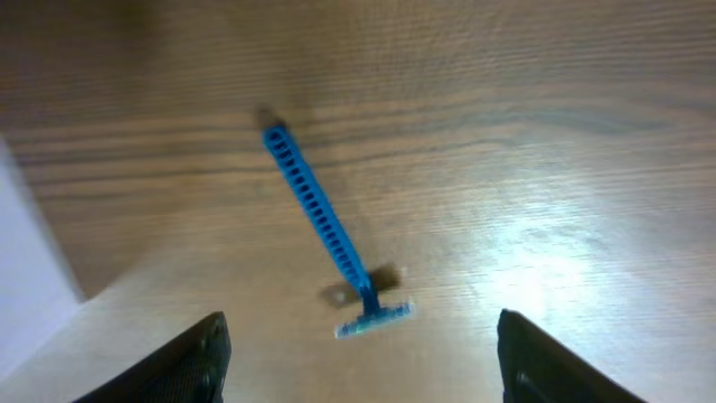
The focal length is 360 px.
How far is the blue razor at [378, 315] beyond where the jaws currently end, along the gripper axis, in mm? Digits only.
75
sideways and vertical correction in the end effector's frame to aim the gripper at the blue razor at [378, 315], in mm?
right by 12; down by 62
